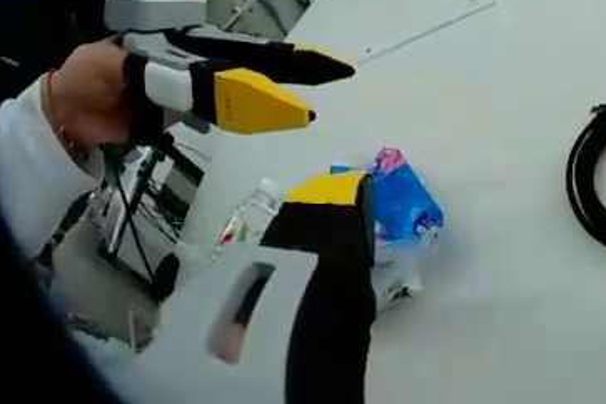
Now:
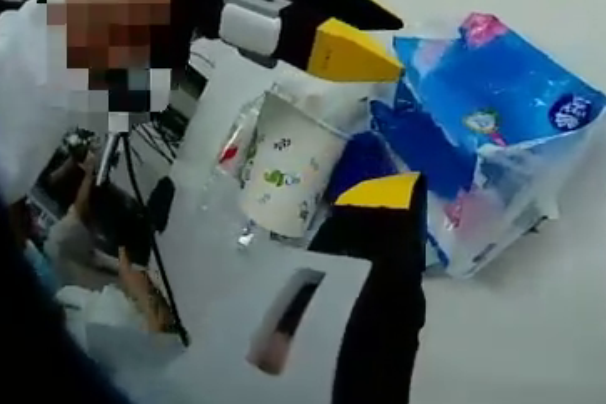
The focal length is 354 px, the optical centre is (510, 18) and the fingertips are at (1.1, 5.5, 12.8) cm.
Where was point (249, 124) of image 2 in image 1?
[242, 216]
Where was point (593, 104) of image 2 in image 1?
[437, 220]
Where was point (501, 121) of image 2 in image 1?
[389, 227]
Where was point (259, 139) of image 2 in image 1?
[248, 226]
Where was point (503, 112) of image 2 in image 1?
[391, 221]
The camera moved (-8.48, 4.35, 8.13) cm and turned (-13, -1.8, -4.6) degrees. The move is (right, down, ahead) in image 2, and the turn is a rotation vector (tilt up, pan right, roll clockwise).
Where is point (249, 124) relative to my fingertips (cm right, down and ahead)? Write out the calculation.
Match in image 1: (242, 216)
Lens distortion: too large to triangulate
Estimated depth ≈ 22.2 cm
Right of the camera ≈ -21.4 cm
Down from the camera ≈ 8.7 cm
From the fingertips = (right, down, depth) - fingertips = (-21.4, 8.7, 22.2) - (1.1, 5.5, 12.8) = (-22.5, 3.2, 9.4) cm
Between the fingers? no
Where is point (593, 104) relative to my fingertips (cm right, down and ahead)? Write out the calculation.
Match in image 1: (437, 220)
Lens distortion: too large to triangulate
Estimated depth ≈ 14.5 cm
Right of the camera ≈ 3.6 cm
Down from the camera ≈ 3.7 cm
From the fingertips = (right, down, depth) - fingertips = (3.6, 3.7, 14.5) - (1.1, 5.5, 12.8) = (2.5, -1.8, 1.7) cm
Between the fingers? no
